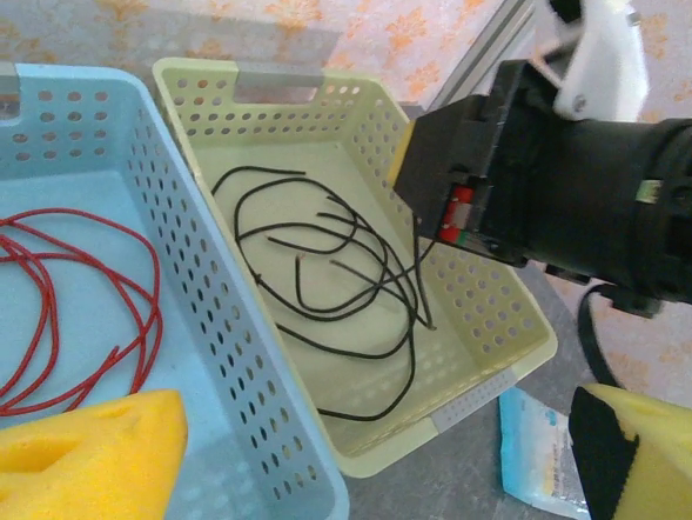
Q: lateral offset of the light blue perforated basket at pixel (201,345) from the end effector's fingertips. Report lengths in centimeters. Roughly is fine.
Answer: 11 centimeters left
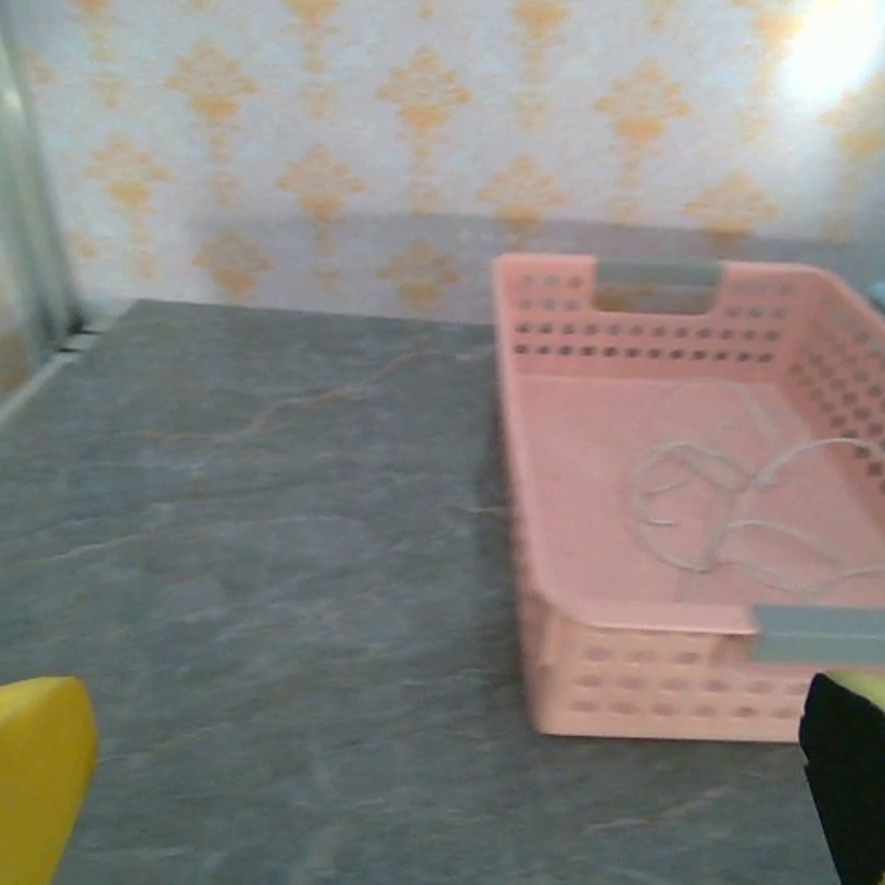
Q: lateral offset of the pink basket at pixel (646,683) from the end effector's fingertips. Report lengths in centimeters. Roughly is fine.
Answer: 7 centimeters right
